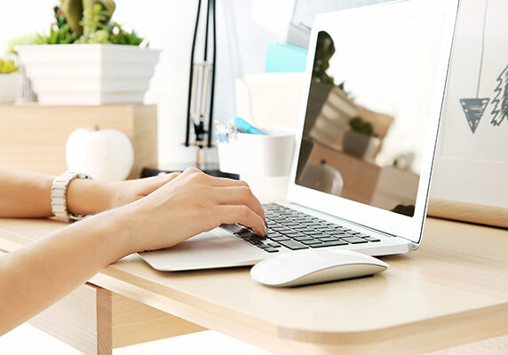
The keyboard key at (x=329, y=244) is at a depth of 32.0 inches.
The longest visible dimension of the white ceramic apple ornament is 3.9 inches.
To fit around the wristwatch, the fingers should spread 1.6 inches.
In this photo, of the white computer mouse at (x=314, y=266) and the white ceramic apple ornament, the one closer to the camera is the white computer mouse.
